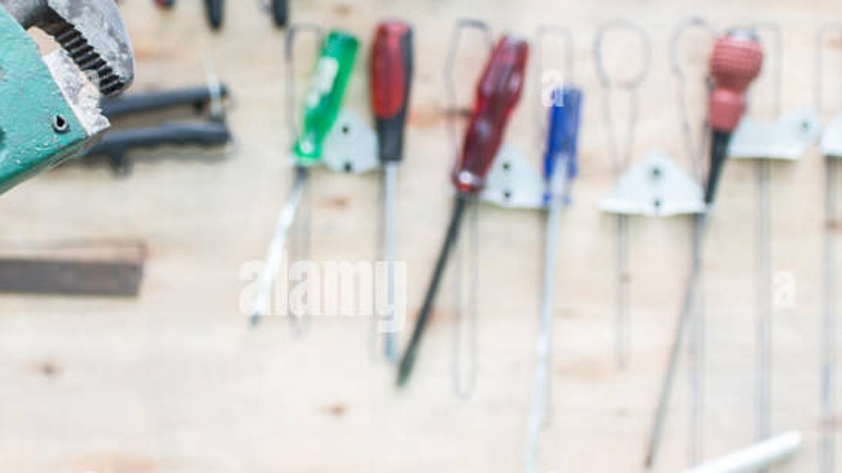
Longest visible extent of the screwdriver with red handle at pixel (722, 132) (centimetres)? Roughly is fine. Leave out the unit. 29
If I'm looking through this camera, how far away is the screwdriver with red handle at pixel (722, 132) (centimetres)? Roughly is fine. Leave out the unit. 88
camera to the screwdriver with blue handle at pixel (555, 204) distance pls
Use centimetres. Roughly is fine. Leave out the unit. 88
